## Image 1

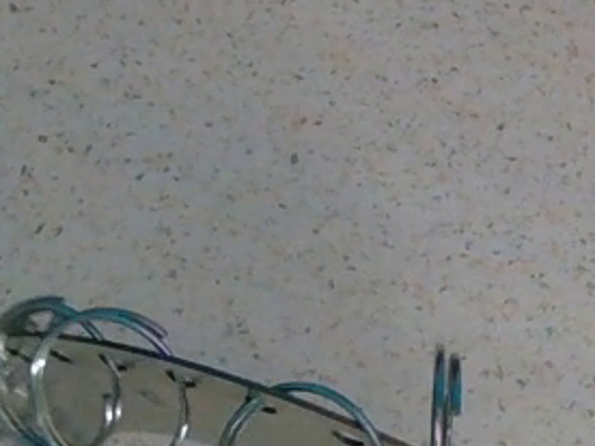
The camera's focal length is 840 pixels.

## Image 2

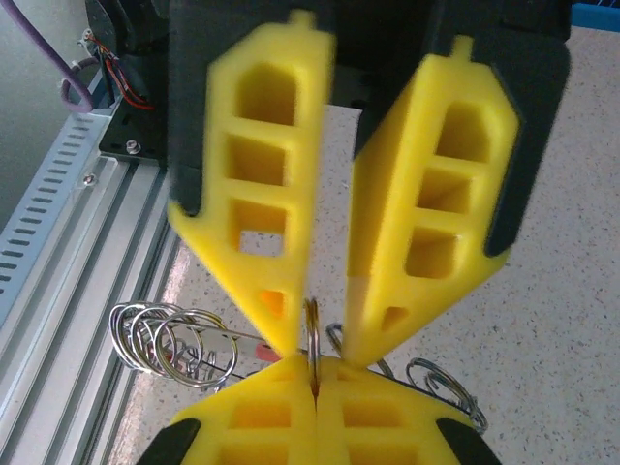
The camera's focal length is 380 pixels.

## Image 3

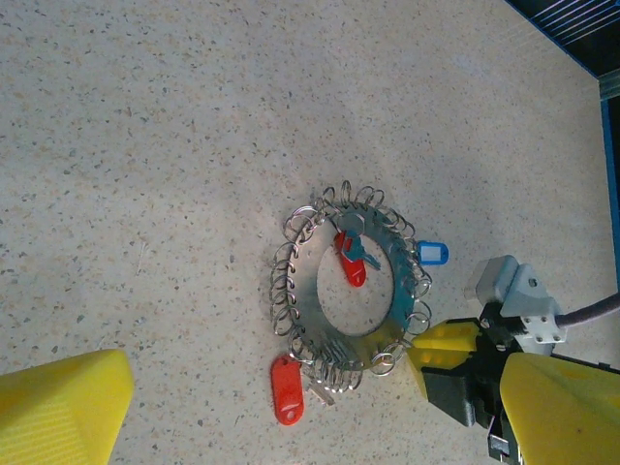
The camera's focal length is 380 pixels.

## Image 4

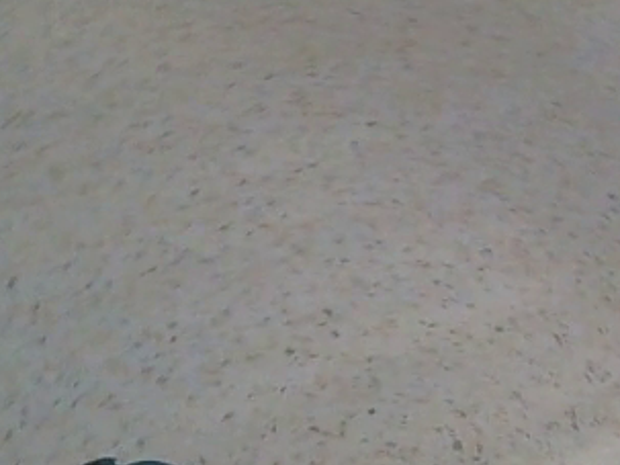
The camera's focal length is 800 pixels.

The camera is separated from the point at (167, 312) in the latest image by 36.0 cm.
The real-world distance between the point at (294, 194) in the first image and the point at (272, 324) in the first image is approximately 5.6 cm.
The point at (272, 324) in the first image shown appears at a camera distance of 32.2 cm.
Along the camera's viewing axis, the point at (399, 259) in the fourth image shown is 38.3 cm out.
